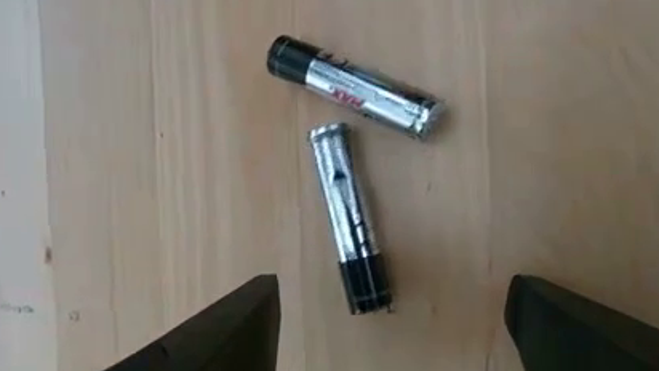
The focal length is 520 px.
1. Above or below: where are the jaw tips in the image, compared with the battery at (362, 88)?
below
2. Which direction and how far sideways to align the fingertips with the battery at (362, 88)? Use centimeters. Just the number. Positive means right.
-1
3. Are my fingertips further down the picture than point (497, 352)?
no
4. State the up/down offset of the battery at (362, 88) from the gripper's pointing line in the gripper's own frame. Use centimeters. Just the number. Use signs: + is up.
+4
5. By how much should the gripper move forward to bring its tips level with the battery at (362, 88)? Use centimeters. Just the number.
2
